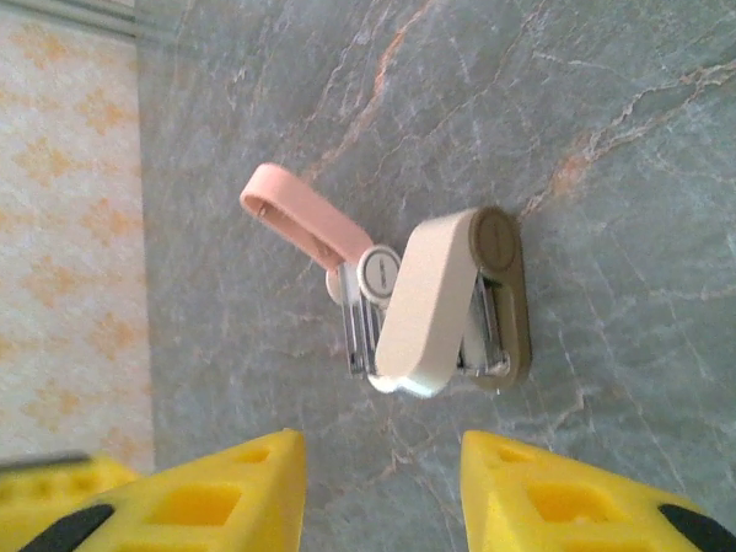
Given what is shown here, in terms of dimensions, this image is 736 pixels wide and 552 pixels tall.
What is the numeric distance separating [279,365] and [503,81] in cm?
22.3

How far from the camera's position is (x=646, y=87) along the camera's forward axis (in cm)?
13.6

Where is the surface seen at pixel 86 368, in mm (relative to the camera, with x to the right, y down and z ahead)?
(-337, 110, 582)

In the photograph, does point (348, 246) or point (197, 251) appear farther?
point (197, 251)

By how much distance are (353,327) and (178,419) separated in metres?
0.35

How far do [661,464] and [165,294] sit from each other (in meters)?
0.49

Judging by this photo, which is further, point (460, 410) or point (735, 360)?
point (460, 410)

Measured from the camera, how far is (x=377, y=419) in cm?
24.0

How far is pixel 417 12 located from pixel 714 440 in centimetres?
19.4

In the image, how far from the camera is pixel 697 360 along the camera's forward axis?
5.06 inches

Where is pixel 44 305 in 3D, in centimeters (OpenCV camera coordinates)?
(-37.3, 3.4, 56.2)

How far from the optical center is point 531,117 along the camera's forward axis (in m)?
0.17

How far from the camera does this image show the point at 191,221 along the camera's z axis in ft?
1.47

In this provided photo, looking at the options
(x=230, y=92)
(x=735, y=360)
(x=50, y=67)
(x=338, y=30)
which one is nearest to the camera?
(x=735, y=360)

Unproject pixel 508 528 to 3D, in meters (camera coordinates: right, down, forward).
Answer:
(0.018, 0.032, 0.061)

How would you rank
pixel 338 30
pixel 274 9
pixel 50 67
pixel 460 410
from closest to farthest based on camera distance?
pixel 460 410 < pixel 338 30 < pixel 274 9 < pixel 50 67

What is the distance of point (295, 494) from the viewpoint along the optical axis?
8.5 cm

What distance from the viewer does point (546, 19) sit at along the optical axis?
160mm

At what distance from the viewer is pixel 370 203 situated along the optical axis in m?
0.24

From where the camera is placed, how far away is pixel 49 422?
0.55 metres

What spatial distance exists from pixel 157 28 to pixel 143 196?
7.30 inches

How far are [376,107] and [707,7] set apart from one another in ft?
0.46

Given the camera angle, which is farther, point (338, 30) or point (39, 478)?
point (338, 30)
